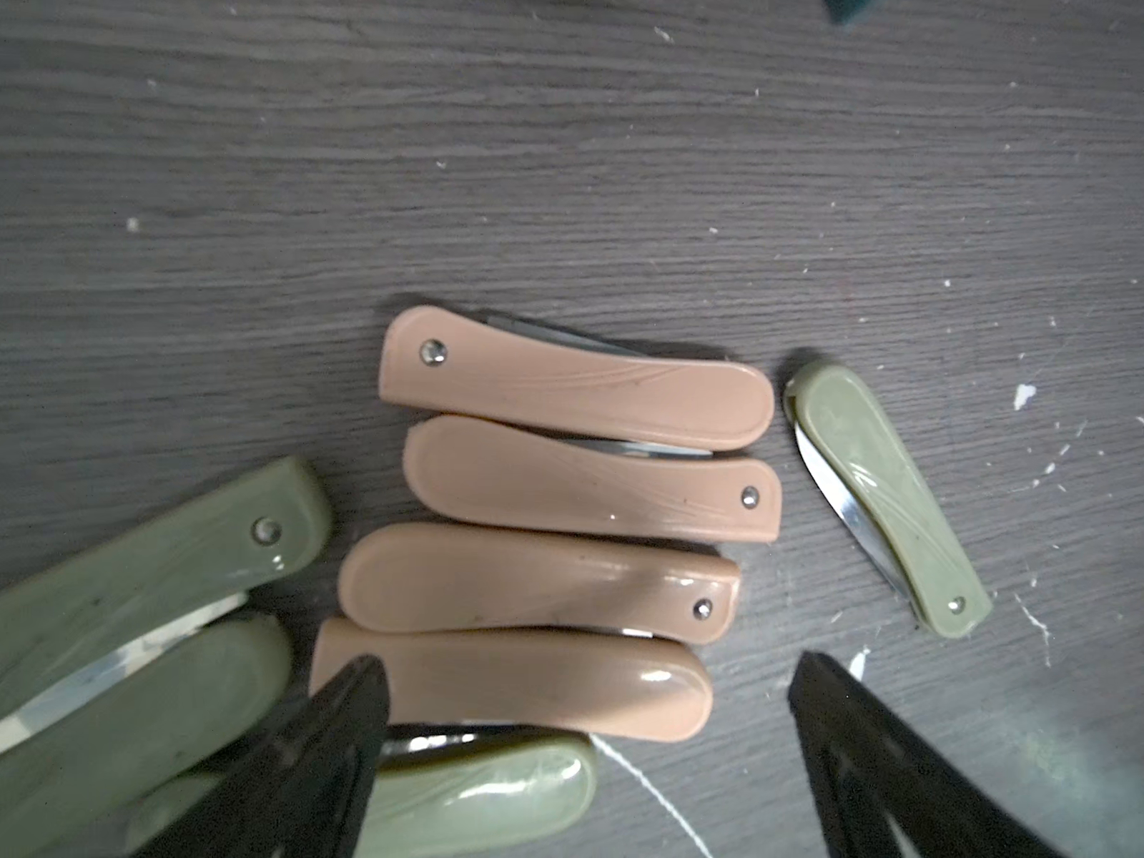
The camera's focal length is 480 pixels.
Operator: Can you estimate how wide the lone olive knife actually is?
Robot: 26 millimetres
